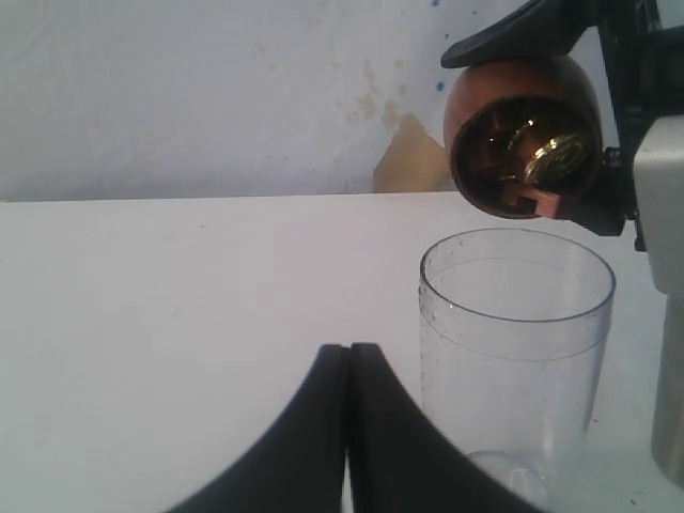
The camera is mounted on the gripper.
the wooden cup seen at (502, 90) z distance from camera: 25 centimetres
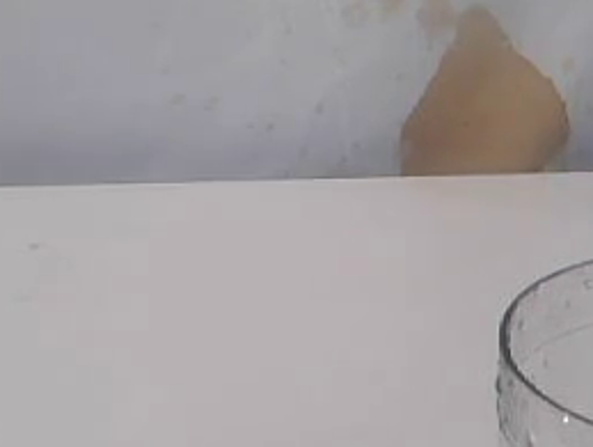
the spot at pixel (204, 30) z distance from camera: 70 centimetres
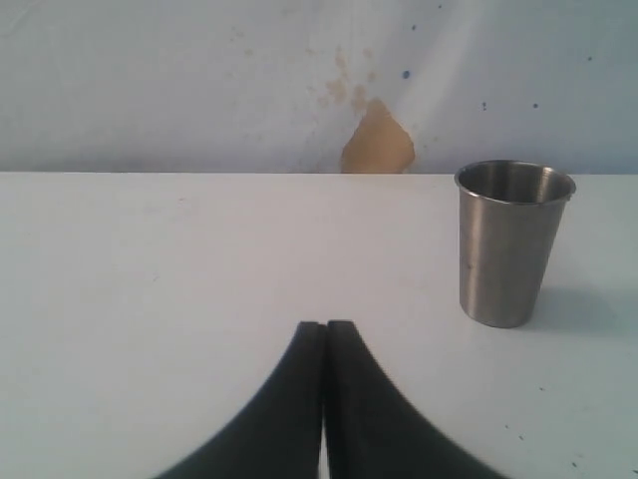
the tumbler seen at (512, 243) z distance from camera: 37 centimetres
